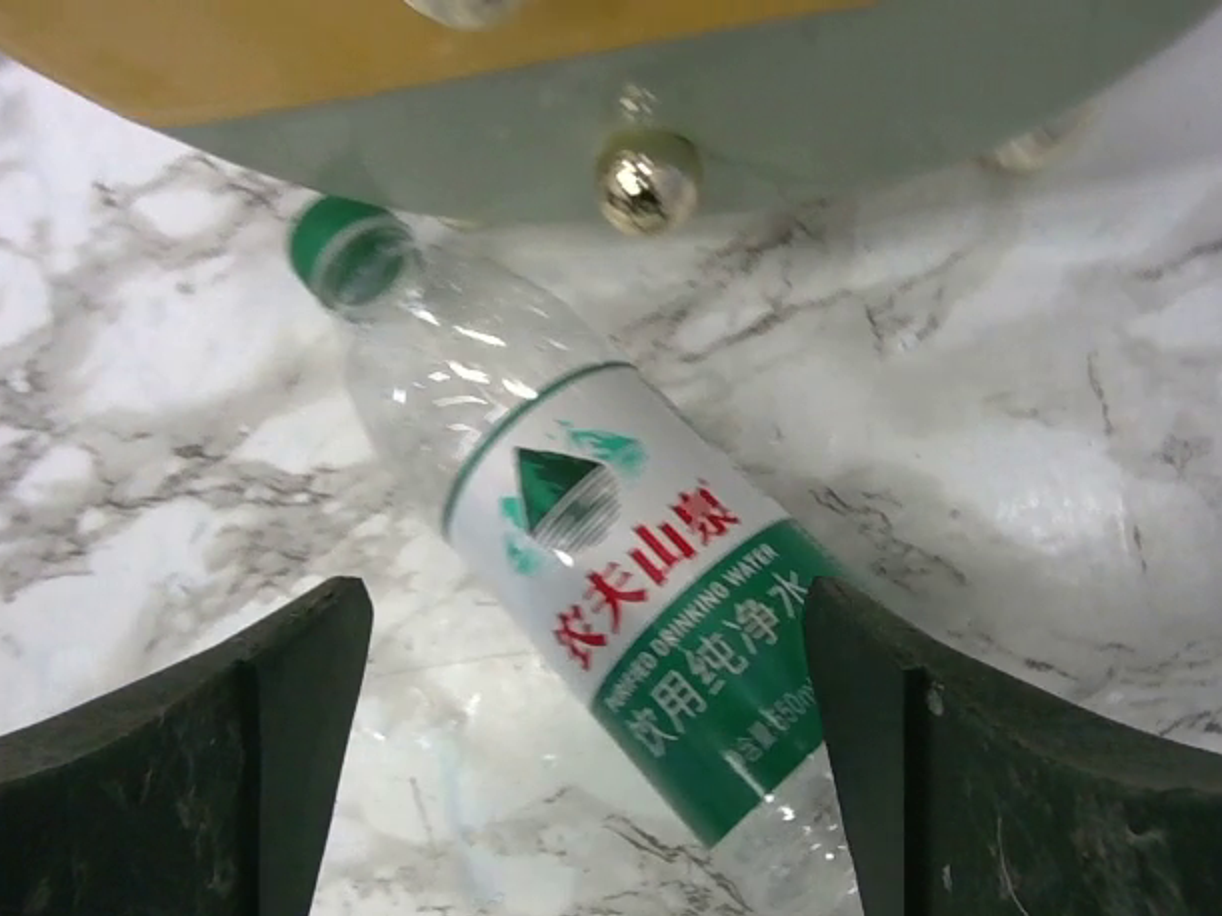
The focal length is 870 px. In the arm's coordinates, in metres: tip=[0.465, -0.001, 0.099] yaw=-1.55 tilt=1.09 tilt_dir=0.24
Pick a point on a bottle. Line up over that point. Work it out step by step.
Bottle: pixel (635, 551)
Going straight down, the gripper lands at: (615, 595)
Gap right in the image: about 0.004 m
Gap up in the image: about 0.009 m
Image right, in the arm's axes = (cos(yaw), sin(yaw)) = (cos(-1.55), sin(-1.55)) = (0.021, -1.000)
Image up, in the arm's axes = (-sin(yaw), cos(yaw)) = (1.000, 0.021)
Move = gap right * image right + gap up * image up = 0.004 * (0.021, -1.000) + 0.009 * (1.000, 0.021) = (0.009, -0.004) m
Goal = tip + move = (0.465, -0.001) + (0.009, -0.004) = (0.474, -0.005) m
Length of the move = sqrt(0.009^2 + (-0.004)^2) = 0.010 m
Lined up to begin with (within 0.02 m)? 0.010 < 0.02, so yes
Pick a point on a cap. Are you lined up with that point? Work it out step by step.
Cap: pixel (351, 239)
Going straight down, the gripper lands at: (615, 595)
Gap right in the image: about -0.083 m
Gap up in the image: about 0.096 m
Image right, in the arm's axes = (cos(yaw), sin(yaw)) = (cos(-1.55), sin(-1.55)) = (0.021, -1.000)
Image up, in the arm's axes = (-sin(yaw), cos(yaw)) = (1.000, 0.021)
Move = gap right * image right + gap up * image up = -0.083 * (0.021, -1.000) + 0.096 * (1.000, 0.021) = (0.094, 0.085) m
Goal = tip + move = (0.465, -0.001) + (0.094, 0.085) = (0.559, 0.084) m
Length of the move = sqrt(0.094^2 + 0.085^2) = 0.127 m
Lined up (within 0.02 m)? 0.127 >= 0.02, so no
